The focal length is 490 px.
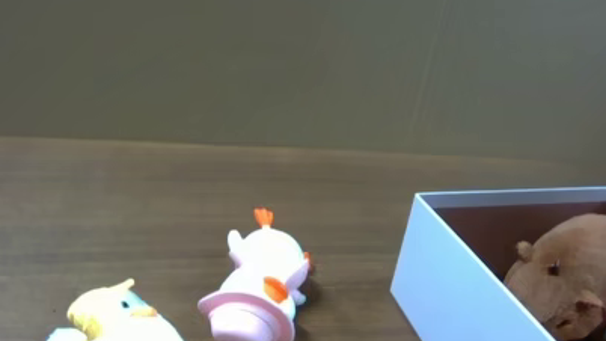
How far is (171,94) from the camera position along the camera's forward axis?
23.21 inches

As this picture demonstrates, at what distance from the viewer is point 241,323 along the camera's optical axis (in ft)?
0.96

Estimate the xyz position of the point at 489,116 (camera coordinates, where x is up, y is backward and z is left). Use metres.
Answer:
(0.070, -0.663, -0.246)

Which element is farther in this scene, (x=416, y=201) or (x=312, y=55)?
(x=312, y=55)

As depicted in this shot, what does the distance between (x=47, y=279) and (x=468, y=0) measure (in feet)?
1.74

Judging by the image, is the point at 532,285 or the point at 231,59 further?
the point at 231,59

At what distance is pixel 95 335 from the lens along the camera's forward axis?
0.26m

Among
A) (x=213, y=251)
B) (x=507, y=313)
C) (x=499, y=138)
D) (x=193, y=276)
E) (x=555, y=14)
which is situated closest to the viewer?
(x=507, y=313)

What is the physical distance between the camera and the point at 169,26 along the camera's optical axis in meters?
0.56

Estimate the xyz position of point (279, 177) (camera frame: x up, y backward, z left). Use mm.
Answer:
(-9, -559, 27)

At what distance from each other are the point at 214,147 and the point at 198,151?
24 mm

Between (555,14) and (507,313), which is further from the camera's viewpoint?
(555,14)

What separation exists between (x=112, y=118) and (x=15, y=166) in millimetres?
124

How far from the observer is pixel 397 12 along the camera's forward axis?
0.58 metres

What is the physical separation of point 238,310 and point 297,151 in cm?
35.5

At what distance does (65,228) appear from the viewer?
42.3 cm

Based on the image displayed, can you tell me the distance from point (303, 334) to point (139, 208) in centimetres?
21.7

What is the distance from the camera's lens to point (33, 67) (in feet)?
1.82

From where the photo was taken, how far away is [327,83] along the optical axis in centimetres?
61.1

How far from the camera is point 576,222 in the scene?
34.6cm

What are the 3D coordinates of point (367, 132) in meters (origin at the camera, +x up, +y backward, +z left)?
(0.049, -0.648, -0.083)

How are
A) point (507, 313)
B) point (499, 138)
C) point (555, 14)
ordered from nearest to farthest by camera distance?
point (507, 313) < point (555, 14) < point (499, 138)

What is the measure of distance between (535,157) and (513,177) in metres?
0.10
